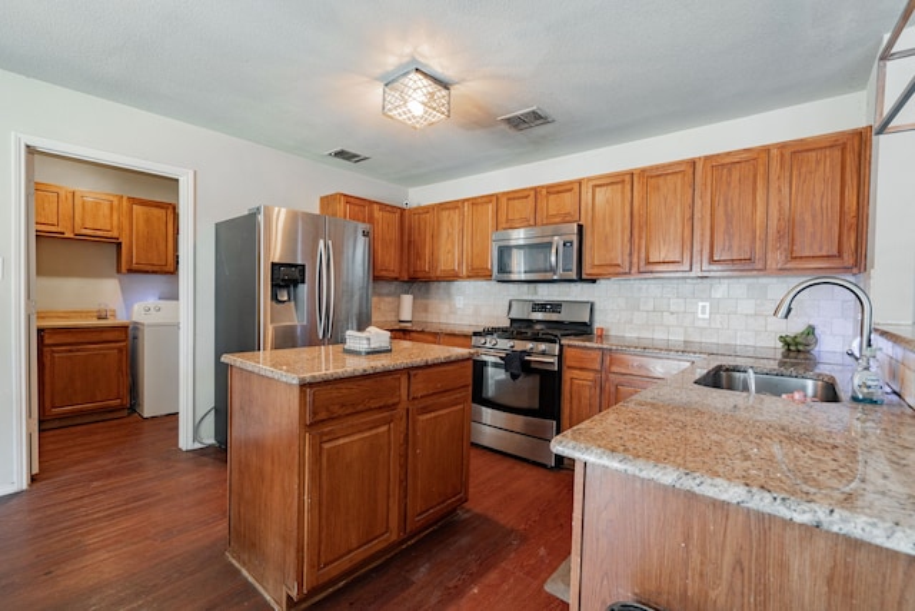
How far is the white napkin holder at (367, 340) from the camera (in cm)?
208.2
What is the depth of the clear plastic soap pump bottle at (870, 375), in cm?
119.2
